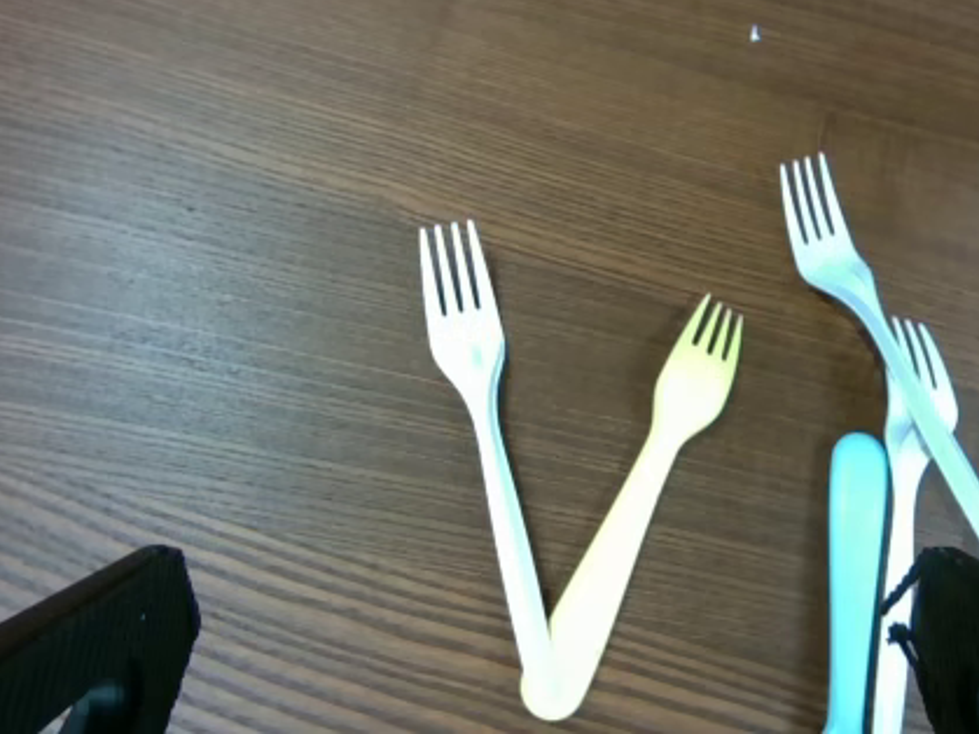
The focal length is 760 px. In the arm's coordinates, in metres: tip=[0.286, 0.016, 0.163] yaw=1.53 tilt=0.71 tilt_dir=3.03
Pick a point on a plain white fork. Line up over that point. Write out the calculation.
Plain white fork: at (466, 328)
Going straight down, the gripper lands at: (519, 539)
Gap right in the picture ≈ -0.021 m
Gap up in the picture ≈ 0.072 m
Picture right, in the arm's axes = (cos(yaw), sin(yaw)) = (cos(1.53), sin(1.53)) = (0.041, 0.999)
Picture up, in the arm's axes = (-sin(yaw), cos(yaw)) = (-0.999, 0.041)
Move = gap right × picture right + gap up × picture up = -0.021 × (0.041, 0.999) + 0.072 × (-0.999, 0.041) = (-0.073, -0.018) m
Target = tip + move = (0.286, 0.016) + (-0.073, -0.018) = (0.213, -0.002) m
Length of the move = √((-0.073)² + (-0.018)²) = 0.075 m
Already lined up (within 0.02 m)? 0.075 ≥ 0.02, so no
